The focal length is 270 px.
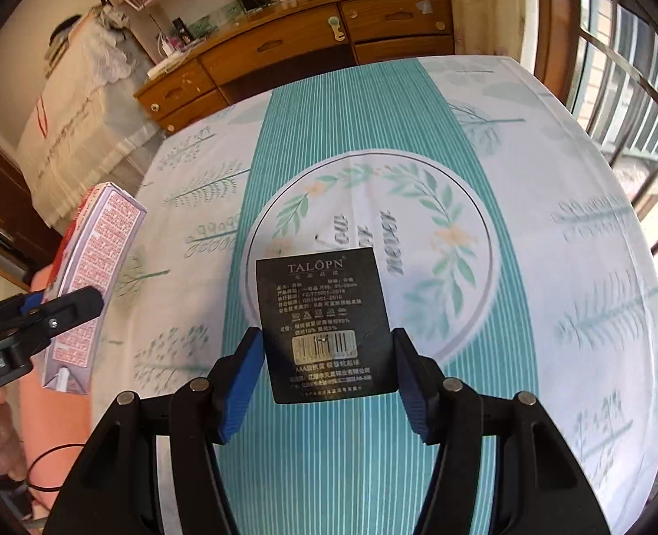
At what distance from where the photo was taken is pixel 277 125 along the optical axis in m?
0.306

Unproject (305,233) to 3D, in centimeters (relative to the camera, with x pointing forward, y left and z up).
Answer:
(22.0, 1.9, 2.8)

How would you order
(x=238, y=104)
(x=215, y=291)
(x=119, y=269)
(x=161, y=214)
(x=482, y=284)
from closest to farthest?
1. (x=119, y=269)
2. (x=482, y=284)
3. (x=215, y=291)
4. (x=161, y=214)
5. (x=238, y=104)

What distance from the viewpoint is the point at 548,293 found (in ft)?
0.462

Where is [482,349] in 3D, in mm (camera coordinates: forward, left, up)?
(145, -97, -52)

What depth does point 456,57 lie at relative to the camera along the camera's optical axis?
0.923 ft

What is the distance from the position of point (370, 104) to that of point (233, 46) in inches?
29.12

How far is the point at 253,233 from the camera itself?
0.238 meters

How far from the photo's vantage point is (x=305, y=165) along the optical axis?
25.4 centimetres

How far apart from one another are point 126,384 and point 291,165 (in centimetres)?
30.7

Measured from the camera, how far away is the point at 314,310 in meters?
0.115

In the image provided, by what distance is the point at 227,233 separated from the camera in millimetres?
249

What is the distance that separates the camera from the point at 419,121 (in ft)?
0.778

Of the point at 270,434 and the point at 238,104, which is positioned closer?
the point at 270,434

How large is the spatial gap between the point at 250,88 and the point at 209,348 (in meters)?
0.953

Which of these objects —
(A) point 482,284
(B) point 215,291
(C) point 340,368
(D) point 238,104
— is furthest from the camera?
(D) point 238,104

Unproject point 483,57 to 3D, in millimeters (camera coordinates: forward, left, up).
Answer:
(269, -244, 328)

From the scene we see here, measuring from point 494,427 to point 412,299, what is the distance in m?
0.115

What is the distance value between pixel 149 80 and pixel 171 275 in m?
1.080

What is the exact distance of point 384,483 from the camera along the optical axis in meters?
0.128

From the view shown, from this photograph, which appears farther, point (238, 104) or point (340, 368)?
point (238, 104)

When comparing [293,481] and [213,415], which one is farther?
[293,481]

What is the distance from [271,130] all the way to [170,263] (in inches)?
8.06
